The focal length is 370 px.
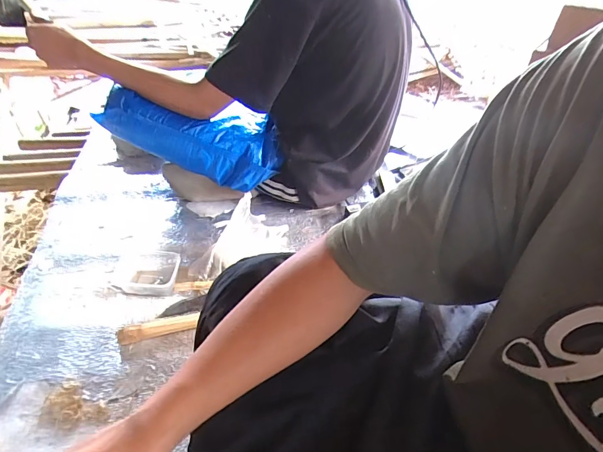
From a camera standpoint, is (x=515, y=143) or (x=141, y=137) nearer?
(x=515, y=143)

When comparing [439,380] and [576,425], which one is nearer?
[576,425]

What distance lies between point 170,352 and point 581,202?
22.44 inches

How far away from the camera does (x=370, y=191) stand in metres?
0.968

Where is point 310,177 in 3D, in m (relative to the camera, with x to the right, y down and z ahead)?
(0.020, -0.106, 0.816)

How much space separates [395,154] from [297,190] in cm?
33.4

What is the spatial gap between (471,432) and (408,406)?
2.08 inches

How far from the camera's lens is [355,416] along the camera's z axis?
0.346 meters

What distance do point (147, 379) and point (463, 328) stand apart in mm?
451

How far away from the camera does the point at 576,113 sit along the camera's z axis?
21.2cm

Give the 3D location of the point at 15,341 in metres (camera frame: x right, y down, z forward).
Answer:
(-0.461, 0.186, 0.600)

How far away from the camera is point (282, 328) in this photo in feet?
1.111

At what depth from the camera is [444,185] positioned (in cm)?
28.5

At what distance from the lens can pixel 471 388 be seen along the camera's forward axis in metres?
0.315

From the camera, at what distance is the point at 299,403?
1.183 ft

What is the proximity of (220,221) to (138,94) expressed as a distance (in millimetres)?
310

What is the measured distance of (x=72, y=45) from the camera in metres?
0.699

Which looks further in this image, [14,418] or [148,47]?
[148,47]

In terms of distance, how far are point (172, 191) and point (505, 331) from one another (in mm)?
815

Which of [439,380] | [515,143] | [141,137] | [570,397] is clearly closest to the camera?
[515,143]

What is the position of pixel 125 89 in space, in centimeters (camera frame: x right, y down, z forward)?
(-35.2, -27.3, 74.6)

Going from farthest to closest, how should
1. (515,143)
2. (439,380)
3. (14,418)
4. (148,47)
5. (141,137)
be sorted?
(148,47) → (141,137) → (14,418) → (439,380) → (515,143)

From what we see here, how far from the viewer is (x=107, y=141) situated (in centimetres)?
107.0
